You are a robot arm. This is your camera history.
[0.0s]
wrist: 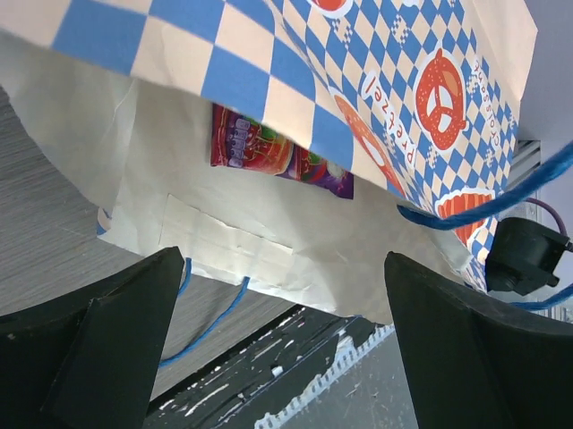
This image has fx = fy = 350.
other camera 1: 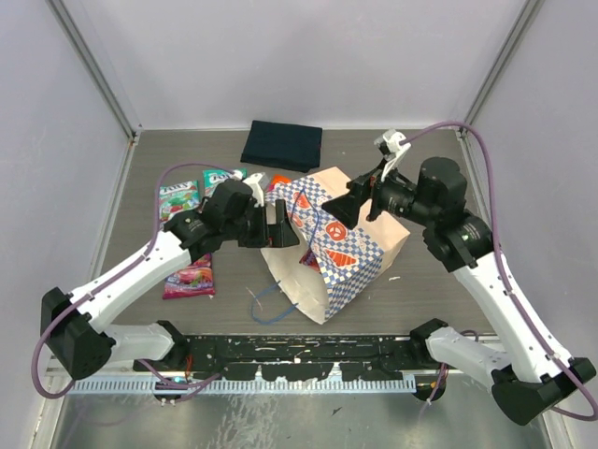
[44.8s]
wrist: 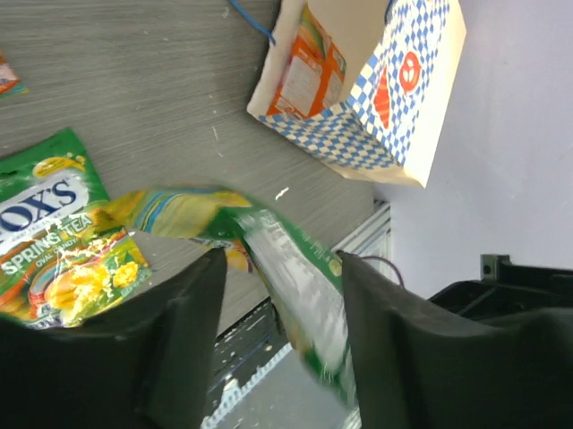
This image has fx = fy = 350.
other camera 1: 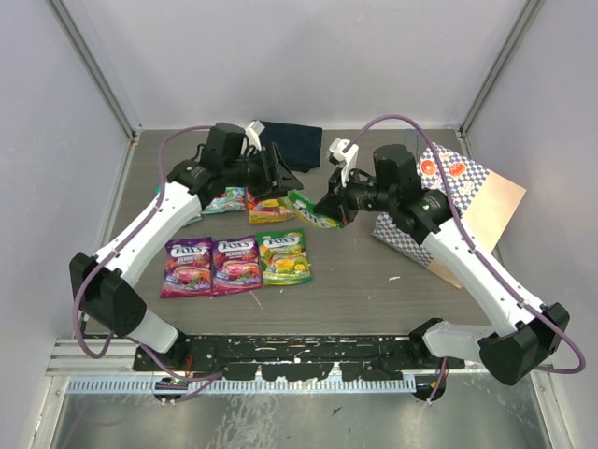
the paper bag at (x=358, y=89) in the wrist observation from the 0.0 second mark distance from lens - 5.1 inches
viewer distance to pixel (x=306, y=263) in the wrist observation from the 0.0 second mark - 14.5 inches
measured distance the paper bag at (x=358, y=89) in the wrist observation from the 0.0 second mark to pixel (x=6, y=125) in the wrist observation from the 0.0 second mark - 9.4 inches
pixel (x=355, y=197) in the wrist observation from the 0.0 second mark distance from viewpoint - 16.3 inches
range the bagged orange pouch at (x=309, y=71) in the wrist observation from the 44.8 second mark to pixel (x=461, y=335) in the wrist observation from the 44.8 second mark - 19.4 inches
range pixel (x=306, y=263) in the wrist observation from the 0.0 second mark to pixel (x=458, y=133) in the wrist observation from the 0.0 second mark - 8.3 inches
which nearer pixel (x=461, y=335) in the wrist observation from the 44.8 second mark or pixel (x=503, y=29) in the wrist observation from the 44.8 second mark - Pixel (x=461, y=335) in the wrist observation from the 44.8 second mark
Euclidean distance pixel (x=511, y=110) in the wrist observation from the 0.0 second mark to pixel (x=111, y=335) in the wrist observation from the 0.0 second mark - 11.2 inches
